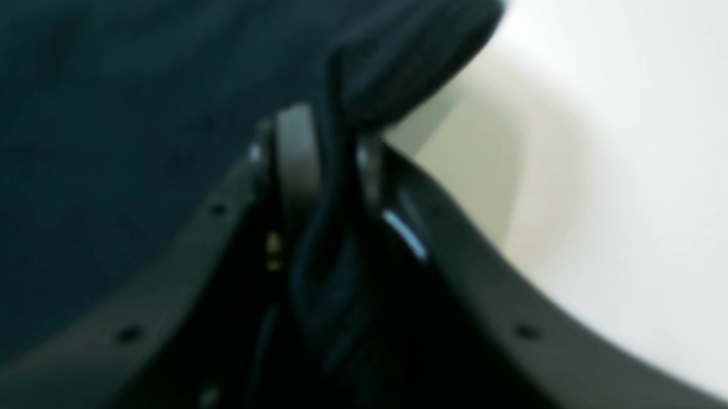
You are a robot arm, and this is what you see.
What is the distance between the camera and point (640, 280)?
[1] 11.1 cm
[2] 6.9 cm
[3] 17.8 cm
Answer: [1]
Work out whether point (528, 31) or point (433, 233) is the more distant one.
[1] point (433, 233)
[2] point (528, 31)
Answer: [2]
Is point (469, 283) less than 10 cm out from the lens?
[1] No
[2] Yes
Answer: [2]
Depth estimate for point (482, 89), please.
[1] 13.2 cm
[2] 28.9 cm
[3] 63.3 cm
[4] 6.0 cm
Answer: [1]
